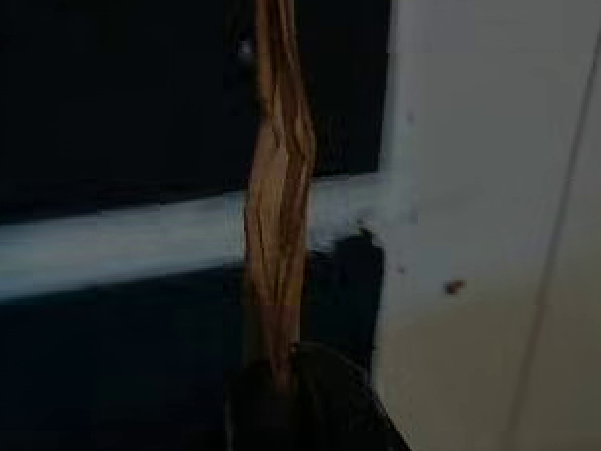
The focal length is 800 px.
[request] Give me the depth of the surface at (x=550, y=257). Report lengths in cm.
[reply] 87.3 cm
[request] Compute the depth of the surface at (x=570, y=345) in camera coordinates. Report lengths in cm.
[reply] 92.1 cm
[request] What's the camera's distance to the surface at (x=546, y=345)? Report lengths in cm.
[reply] 91.4 cm
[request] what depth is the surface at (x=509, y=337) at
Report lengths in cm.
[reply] 90.1 cm
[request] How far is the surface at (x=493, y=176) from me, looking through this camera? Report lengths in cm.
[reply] 81.5 cm
